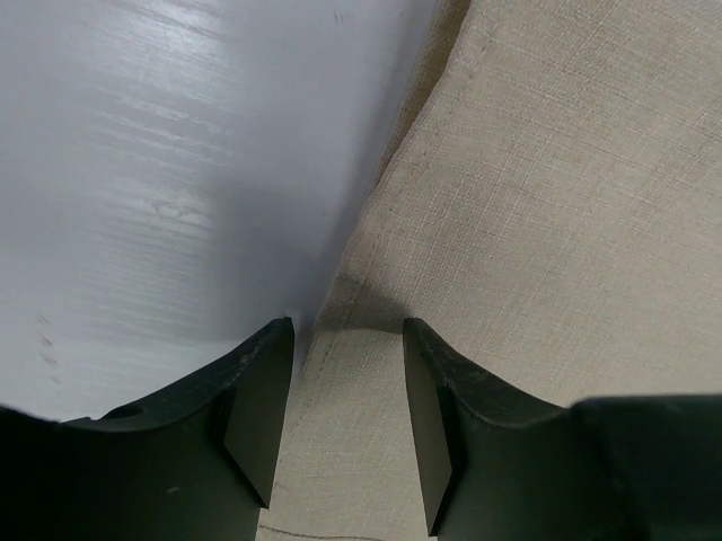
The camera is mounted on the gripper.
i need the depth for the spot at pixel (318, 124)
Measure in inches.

4.7 in or so.

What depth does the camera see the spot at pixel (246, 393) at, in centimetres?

Maybe 9.4 cm.

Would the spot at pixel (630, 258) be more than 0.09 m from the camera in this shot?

Yes.

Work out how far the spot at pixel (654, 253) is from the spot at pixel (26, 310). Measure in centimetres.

Somewhere around 20.8 cm.

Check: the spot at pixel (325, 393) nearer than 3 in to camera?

No.

